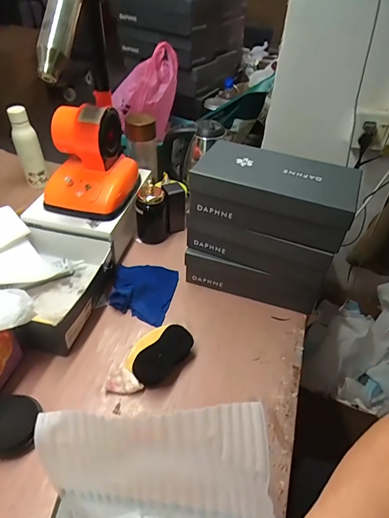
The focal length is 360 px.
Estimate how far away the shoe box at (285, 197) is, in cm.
70.5
